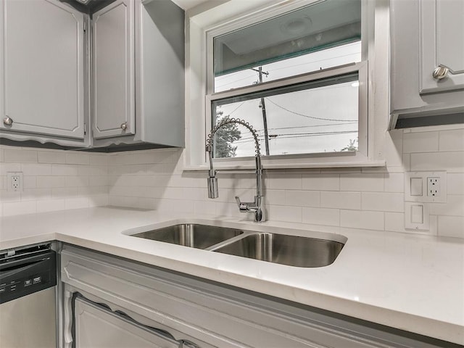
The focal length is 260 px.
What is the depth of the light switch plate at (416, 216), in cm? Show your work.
Endpoints: (416, 202), (416, 230)
True size ≈ 11.1 cm
Apparent size = 230 − 202 = 28 px
Depth = focal length × true size / apparent size = 260 × 11.1 / 28 = 103.1 cm
